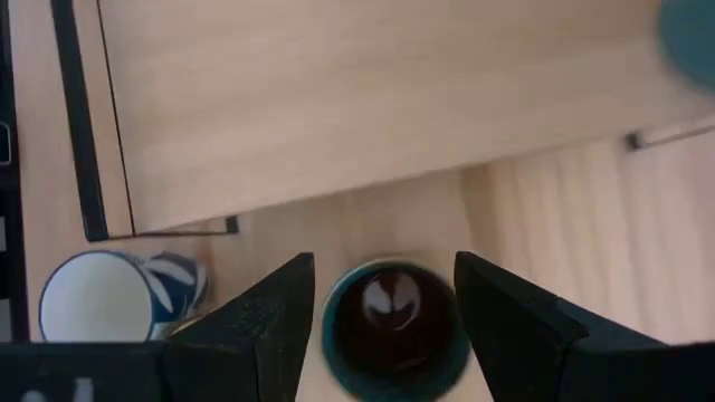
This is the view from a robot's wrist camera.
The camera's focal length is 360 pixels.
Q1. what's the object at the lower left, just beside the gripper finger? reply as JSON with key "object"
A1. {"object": "white and blue mug"}

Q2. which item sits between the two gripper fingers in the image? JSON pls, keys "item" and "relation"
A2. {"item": "round cup with a teal rim and dark brown inside", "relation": "between the gripper fingers"}

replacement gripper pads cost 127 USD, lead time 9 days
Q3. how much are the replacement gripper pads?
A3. 127 USD

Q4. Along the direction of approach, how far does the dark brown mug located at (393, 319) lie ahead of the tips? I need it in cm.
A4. 17.4 cm or so.

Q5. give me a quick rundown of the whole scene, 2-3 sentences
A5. A black two-finger gripper is over a light wood surface, with a dark brown, teal-rimmed cup between its fingers. A mug with a white interior and a blue patterned outside is at the lower left, and part of a teal object shows at the top right. A pale wooden panel with black edging fills much of the upper part of the view.

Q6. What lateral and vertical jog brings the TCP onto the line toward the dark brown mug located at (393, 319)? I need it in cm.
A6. The offset is 2.5 cm right and 15.9 cm down.

